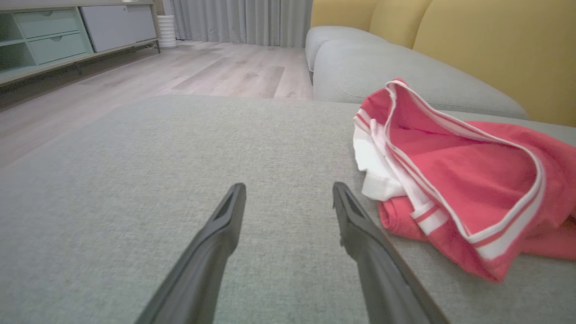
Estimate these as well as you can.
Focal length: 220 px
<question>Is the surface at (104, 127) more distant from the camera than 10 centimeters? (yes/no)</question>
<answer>Yes.</answer>
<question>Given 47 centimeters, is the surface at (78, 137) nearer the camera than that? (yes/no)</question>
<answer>Yes.</answer>
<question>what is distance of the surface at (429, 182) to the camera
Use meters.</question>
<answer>About 0.162 meters.</answer>
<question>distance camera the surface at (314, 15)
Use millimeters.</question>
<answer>About 2370 millimeters.</answer>
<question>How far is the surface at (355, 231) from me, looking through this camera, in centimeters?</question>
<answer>About 8.0 centimeters.</answer>
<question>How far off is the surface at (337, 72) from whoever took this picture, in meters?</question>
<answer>About 0.732 meters.</answer>
